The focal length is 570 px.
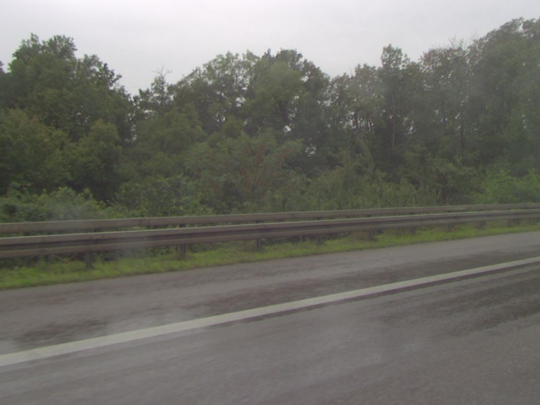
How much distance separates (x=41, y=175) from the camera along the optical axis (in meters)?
44.6

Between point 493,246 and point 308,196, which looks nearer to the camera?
point 493,246

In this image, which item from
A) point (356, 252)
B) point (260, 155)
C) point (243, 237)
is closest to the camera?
point (243, 237)

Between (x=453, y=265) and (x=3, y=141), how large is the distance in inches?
1562

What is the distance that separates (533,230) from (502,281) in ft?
37.0

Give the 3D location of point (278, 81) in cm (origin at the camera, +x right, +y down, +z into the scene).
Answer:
(98, -1554, 7520)

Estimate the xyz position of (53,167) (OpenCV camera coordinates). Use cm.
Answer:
(-1751, -268, 4470)

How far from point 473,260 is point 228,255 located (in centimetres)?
488

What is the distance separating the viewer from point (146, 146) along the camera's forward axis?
5204 centimetres

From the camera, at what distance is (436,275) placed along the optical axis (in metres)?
9.38

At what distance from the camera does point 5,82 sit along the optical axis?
6244 centimetres

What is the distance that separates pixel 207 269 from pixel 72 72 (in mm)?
58426

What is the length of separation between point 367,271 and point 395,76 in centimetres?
7165

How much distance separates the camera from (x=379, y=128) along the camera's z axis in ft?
252

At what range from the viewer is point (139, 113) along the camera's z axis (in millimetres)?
76779

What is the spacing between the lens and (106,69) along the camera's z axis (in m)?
77.4

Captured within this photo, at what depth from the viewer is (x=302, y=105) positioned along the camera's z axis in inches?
2900

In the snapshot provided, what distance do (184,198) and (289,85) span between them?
197 ft

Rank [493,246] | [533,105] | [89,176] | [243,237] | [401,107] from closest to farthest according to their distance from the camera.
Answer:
[243,237] → [493,246] → [89,176] → [533,105] → [401,107]

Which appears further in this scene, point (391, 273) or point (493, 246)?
point (493, 246)

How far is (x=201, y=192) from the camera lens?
18.0m

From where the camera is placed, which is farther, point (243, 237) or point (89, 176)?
point (89, 176)

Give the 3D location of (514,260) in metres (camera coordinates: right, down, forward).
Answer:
(4.81, 1.08, 11.49)
